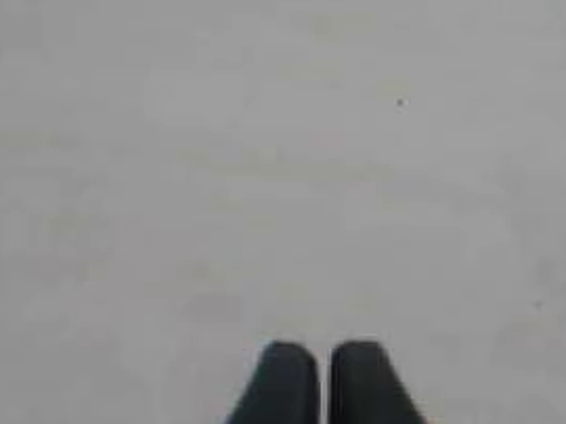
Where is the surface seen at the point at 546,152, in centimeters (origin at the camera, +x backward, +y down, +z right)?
(-52.9, -3.1, 13.7)

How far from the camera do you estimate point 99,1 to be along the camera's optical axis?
1.984 feet

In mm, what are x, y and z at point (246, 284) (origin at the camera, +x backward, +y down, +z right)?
(-419, 29, -15)

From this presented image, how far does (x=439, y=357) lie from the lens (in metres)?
0.398

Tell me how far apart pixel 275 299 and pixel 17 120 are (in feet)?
0.539

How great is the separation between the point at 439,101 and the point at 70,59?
198 millimetres

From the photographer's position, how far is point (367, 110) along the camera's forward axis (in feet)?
1.776

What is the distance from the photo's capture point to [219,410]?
14.38 inches

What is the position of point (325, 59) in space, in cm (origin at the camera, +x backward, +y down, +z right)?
(-58.0, -8.6, 2.4)

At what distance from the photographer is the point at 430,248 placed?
452mm

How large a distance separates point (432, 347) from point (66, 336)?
13.8cm

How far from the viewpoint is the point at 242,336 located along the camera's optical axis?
39.5 centimetres

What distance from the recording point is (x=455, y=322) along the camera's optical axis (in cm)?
41.6

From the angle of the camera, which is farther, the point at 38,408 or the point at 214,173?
the point at 214,173

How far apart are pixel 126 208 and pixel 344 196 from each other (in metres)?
0.099

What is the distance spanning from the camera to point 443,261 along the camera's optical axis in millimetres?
446

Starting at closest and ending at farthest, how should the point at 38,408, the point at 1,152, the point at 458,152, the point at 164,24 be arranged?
the point at 38,408 → the point at 1,152 → the point at 458,152 → the point at 164,24

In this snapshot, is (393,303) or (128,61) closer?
(393,303)

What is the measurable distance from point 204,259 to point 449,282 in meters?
0.103

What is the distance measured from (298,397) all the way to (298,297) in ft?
1.031

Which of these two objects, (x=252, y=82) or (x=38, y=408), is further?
(x=252, y=82)

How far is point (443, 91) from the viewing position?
22.38 inches

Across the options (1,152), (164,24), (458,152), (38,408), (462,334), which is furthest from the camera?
(164,24)
